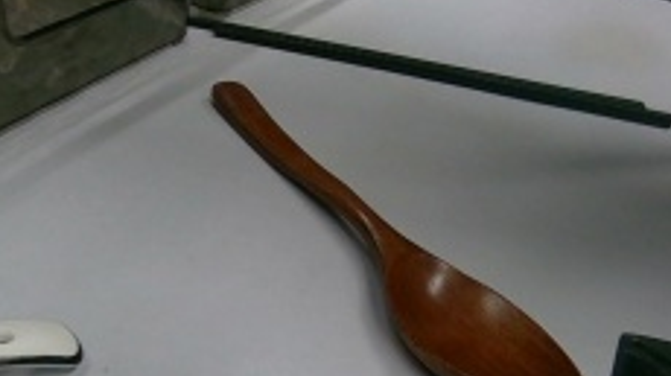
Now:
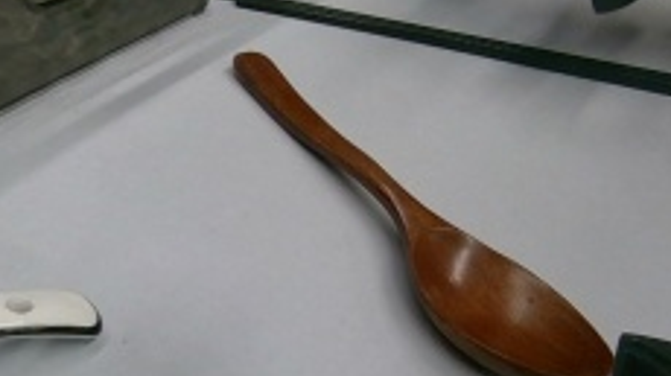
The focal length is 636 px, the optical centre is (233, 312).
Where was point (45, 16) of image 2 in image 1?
[26, 47]
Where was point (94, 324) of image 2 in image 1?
[75, 354]
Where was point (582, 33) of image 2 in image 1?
[548, 61]
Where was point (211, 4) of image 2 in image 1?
[189, 33]
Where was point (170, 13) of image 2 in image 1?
[150, 43]
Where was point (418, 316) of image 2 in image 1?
[394, 340]
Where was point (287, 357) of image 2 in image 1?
out of view
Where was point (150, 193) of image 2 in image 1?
[130, 222]
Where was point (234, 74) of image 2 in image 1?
[213, 103]
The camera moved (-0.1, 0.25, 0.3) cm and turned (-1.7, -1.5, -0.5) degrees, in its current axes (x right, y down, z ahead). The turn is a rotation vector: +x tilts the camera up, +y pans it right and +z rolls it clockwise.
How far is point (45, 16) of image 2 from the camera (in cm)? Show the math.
Same point in image 1: (26, 47)
Lens distortion: small
With the camera's turn undone = (26, 47) rotated by (1.7, 1.5, 0.5) degrees = (44, 25)
Disparity in y = 25 - 16 = 9 px, too small to triangulate
Depth by eye ≈ 21.5 cm
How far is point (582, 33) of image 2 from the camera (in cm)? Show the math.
Same point in image 1: (548, 61)
Lens distortion: small
With the camera's turn undone = (548, 61) rotated by (1.7, 1.5, 0.5) degrees = (575, 38)
Disparity in x = 575 - 582 = -7 px, too small to triangulate
Depth by eye ≈ 34.2 cm
